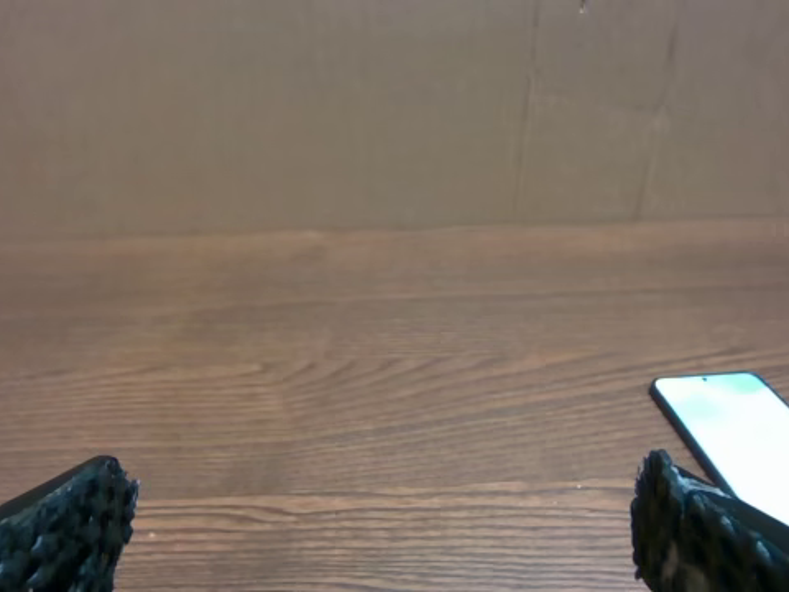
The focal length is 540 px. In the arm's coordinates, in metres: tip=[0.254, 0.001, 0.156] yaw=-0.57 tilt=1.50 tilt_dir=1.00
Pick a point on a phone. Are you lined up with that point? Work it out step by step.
Phone: at (766, 457)
Spot straight below the gripper: below the image
Offset right in the image ~ 0.215 m
Offset up in the image ~ 0.151 m
Image right, in the arm's axes = (cos(yaw), sin(yaw)) = (cos(-0.57), sin(-0.57)) = (0.842, -0.540)
Image up, in the arm's axes = (-sin(yaw), cos(yaw)) = (0.540, 0.842)
Move = offset right * image right + offset up * image up = 0.215 * (0.842, -0.540) + 0.151 * (0.540, 0.842) = (0.263, 0.011) m
New position = tip + move = (0.254, 0.001) + (0.263, 0.011) = (0.517, 0.012) m
Length of the move = sqrt(0.263**2 + 0.011**2) = 0.263 m
Lined up (within 0.02 m)? 0.263 >= 0.02, so no
